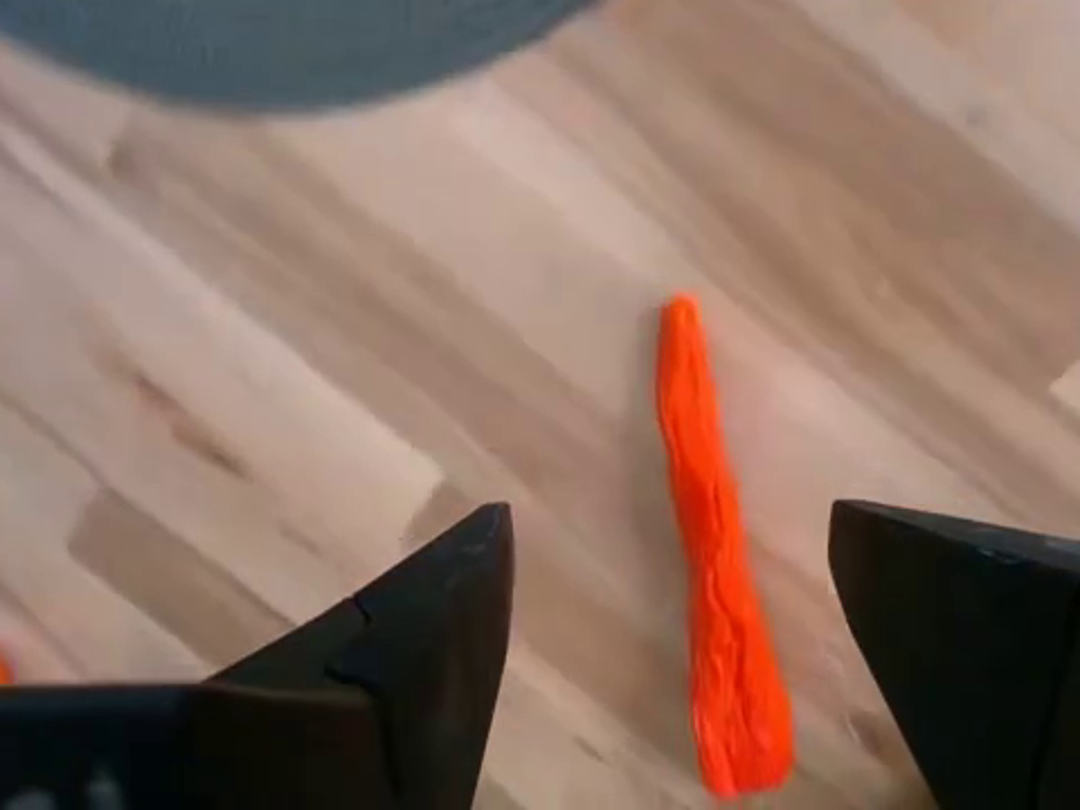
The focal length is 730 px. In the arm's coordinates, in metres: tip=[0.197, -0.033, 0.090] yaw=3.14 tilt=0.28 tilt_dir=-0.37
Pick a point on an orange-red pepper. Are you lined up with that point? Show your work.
Orange-red pepper: pixel (712, 561)
Going straight down, the gripper lands at: (743, 381)
Gap right in the picture ~ -0.004 m
Gap up in the picture ~ -0.046 m
Picture right, in the arm's axes = (cos(yaw), sin(yaw)) = (cos(3.14), sin(3.14)) = (-1.000, 0.002)
Picture up, in the arm's axes = (-sin(yaw), cos(yaw)) = (-0.002, -1.000)
Move = gap right * picture right + gap up * picture up = -0.004 * (-1.000, 0.002) + (-0.046) * (-0.002, -1.000) = (0.004, 0.046) m
New position = tip + move = (0.197, -0.033) + (0.004, 0.046) = (0.201, 0.013) m
Length of the move = sqrt(0.004**2 + 0.046**2) = 0.046 m
Lined up (within 0.02 m)? 0.046 >= 0.02, so no
